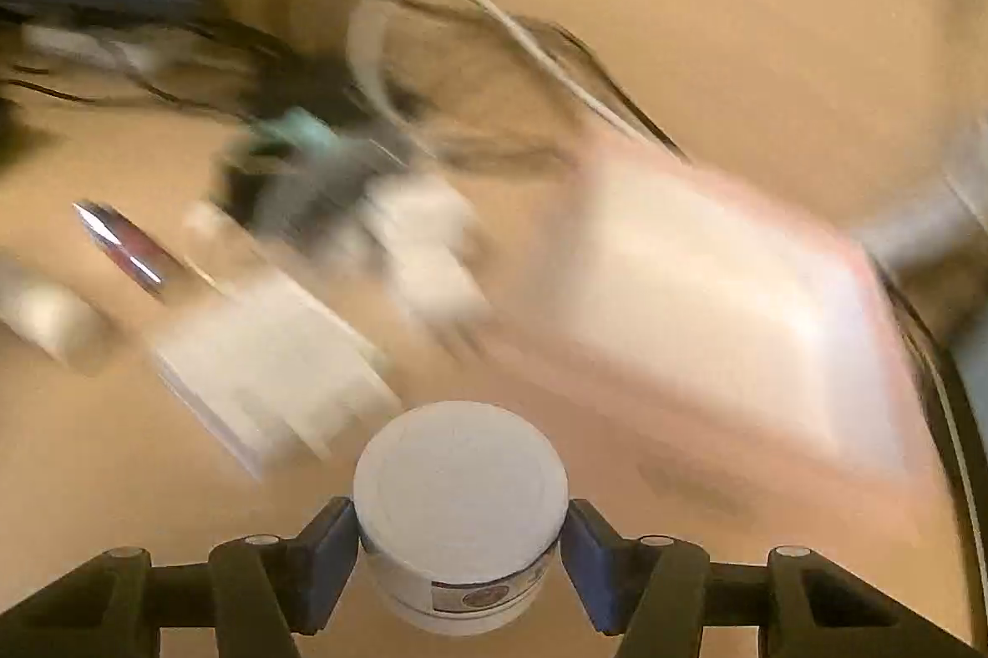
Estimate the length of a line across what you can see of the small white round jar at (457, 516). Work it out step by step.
Real size: about 4.0 cm
Edges: (353, 480), (551, 550)
Size in the image = sqrt((551 - 353)^2 + (550 - 480)^2) = 210 px
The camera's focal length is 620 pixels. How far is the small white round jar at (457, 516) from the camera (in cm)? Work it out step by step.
Depth = focal length * real size / size in the image = 620 * 4.0 / 210 = 11.8 cm
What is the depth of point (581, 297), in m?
0.316
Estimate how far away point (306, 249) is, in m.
0.293
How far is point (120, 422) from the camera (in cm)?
22.0
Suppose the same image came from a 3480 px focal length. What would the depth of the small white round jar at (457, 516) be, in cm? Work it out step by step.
Depth = focal length * real size / size in the image = 3480 * 4.0 / 210 = 66.3 cm
